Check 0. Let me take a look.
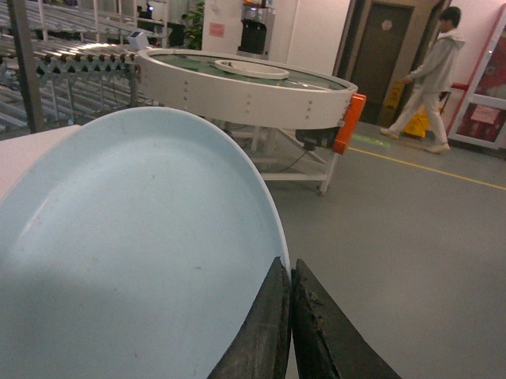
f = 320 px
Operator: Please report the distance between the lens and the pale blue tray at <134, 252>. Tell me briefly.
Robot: About 15 cm from the camera.
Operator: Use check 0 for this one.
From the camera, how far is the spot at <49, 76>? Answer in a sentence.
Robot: I'd estimate 186 cm.
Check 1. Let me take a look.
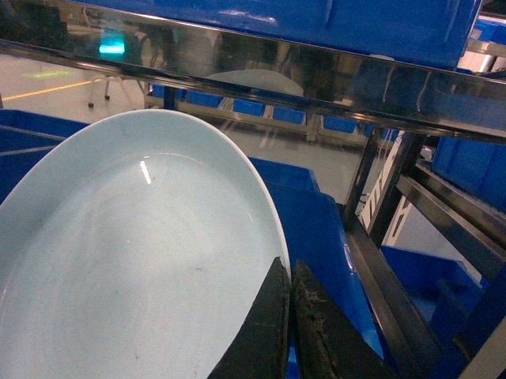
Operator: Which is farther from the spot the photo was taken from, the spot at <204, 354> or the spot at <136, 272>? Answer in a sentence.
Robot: The more distant is the spot at <136, 272>.
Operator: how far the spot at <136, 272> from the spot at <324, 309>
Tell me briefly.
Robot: Roughly 10 cm.
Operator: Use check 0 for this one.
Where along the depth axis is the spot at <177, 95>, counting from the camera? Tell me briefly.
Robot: 181 cm from the camera.
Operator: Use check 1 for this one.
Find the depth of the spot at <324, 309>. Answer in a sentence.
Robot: I'd say 8 cm.
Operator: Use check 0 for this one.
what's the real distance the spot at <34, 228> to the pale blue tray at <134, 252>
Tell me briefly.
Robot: Straight line: 6 cm.
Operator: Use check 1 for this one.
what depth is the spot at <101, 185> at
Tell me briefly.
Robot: Estimated at 17 cm.
